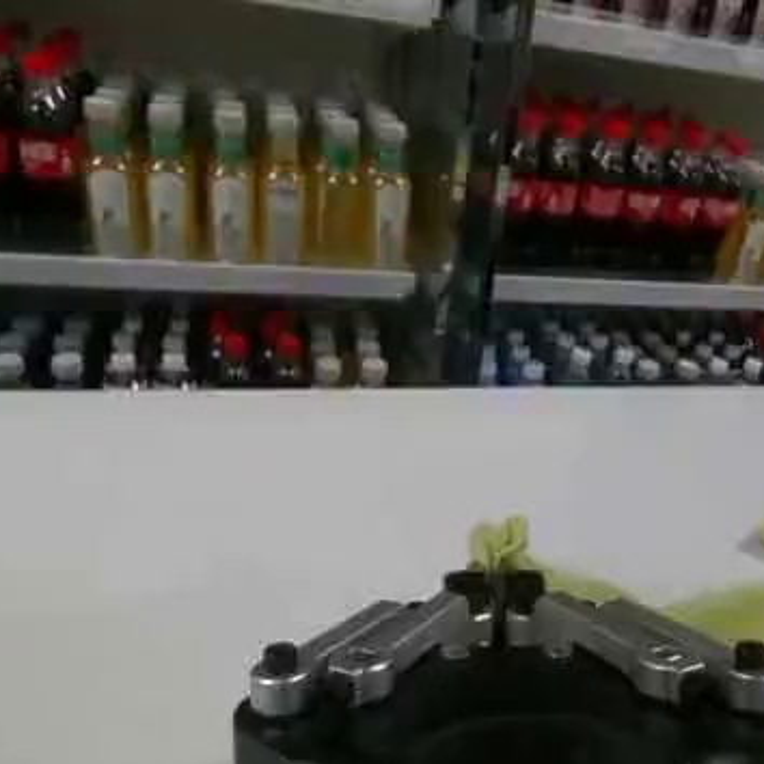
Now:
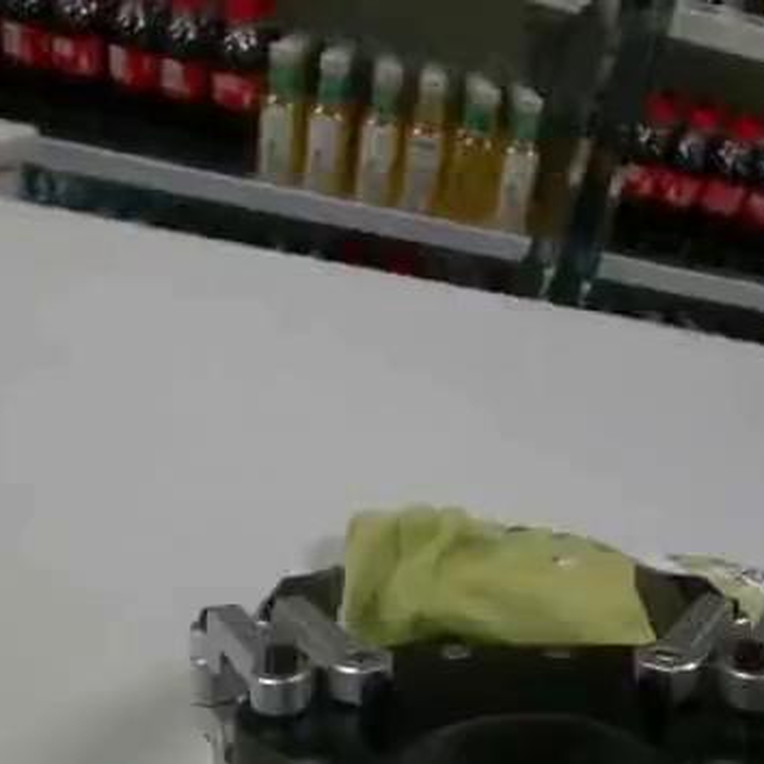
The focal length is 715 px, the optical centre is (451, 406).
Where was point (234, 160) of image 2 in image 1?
[64, 236]
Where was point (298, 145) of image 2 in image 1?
[139, 210]
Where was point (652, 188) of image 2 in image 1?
[533, 201]
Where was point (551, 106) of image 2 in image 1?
[414, 131]
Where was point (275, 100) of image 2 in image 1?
[100, 162]
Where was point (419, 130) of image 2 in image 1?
[275, 174]
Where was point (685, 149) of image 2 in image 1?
[560, 157]
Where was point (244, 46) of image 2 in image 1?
[53, 104]
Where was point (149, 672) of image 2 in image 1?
out of view
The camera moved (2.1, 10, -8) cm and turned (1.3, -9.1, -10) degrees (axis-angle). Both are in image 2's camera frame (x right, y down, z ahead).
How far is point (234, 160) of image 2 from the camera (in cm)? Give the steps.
Same point in image 1: (64, 236)
Lens distortion: small
With the camera's turn undone = (64, 236) rotated by (-1.3, 9.1, 10) degrees = (232, 213)
Parallax in y = 213 - 160 = 53 px
Pixels from centre = 213 - 406 = -193 px
Depth = (focal length * move down - pixels from centre * move ahead) / parallax = (715 * 10 - (-193) * (-8)) / 53 = (7150 - 1544) / 53 = 5606 / 53 = 105.8 cm
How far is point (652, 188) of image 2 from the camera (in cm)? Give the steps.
Same point in image 1: (533, 201)
Lens distortion: small
With the camera's turn undone = (533, 201) rotated by (-1.3, 9.1, 10) degrees = (684, 239)
Parallax in y = 239 - 188 = 51 px
Pixels from centre = 239 - 406 = -167 px
Depth = (focal length * move down - pixels from centre * move ahead) / parallax = (715 * 10 - (-167) * (-8)) / 51 = (7150 - 1336) / 51 = 5814 / 51 = 114.0 cm
